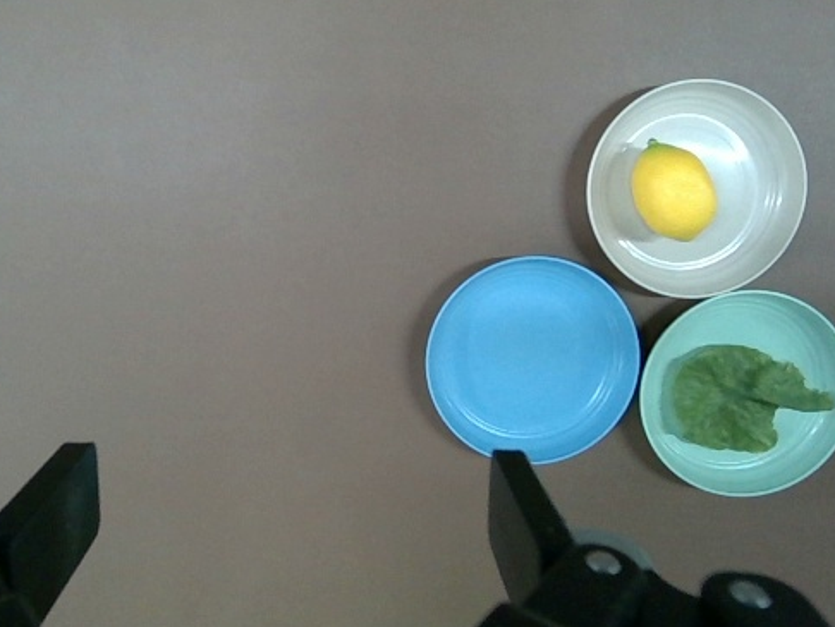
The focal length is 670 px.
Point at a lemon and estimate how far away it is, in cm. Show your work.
Location: (669, 181)
Edges: (633, 172), (716, 213)
Span in the image = √((716 − 633)² + (213 − 172)²) = 93 px
Actual span ≈ 7.5 cm
Depth = focal length × actual span / span in the image = 670 × 7.5 / 93 = 54.0 cm
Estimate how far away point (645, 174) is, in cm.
57.5
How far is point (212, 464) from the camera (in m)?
0.66
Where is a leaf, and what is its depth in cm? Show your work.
Location: (731, 390)
Edges: (672, 398), (834, 398)
Span in the image = 834 − 672 = 162 px
Actual span ≈ 14.6 cm
Depth = focal length × actual span / span in the image = 670 × 14.6 / 162 = 60.4 cm
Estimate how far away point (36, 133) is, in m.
0.63
